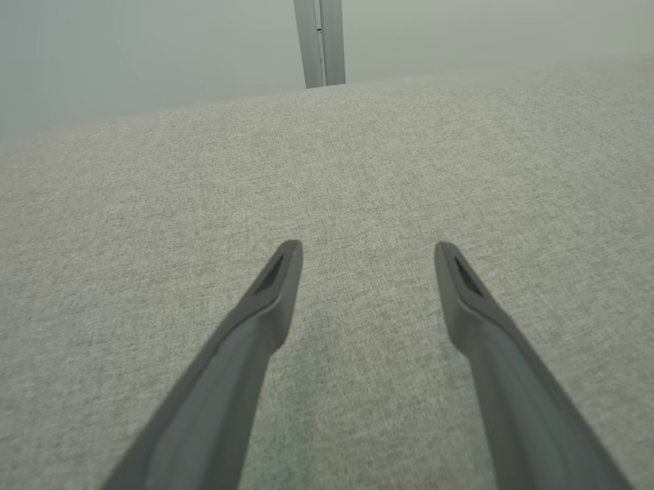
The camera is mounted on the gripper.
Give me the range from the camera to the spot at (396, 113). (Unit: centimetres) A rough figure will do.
24 cm
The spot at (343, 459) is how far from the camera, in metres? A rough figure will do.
0.10 m
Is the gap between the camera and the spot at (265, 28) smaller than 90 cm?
Yes
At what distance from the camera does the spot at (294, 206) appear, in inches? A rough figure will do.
7 in
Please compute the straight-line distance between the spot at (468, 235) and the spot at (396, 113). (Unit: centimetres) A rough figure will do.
14 cm
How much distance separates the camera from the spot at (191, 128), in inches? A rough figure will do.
10 in
